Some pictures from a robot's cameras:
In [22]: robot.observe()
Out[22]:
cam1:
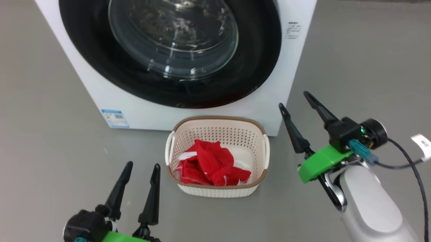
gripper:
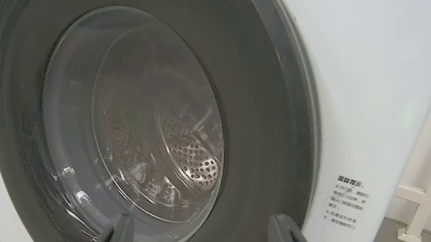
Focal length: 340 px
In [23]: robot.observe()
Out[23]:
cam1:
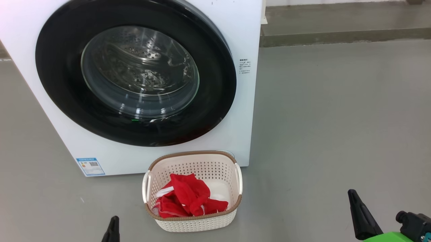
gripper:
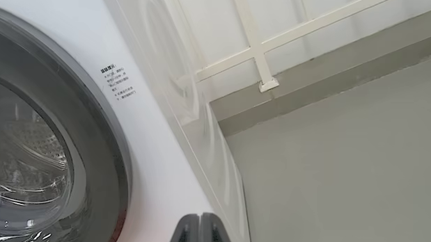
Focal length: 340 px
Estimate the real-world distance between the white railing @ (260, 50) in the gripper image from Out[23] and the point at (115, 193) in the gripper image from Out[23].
approximately 99 centimetres
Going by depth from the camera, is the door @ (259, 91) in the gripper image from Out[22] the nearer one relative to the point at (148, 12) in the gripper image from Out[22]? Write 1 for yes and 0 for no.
1
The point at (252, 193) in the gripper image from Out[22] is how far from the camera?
approximately 32 centimetres
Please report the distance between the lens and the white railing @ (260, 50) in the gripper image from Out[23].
approximately 136 centimetres
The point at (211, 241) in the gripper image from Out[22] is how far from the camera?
approximately 35 centimetres
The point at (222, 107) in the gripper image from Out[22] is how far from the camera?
approximately 34 centimetres
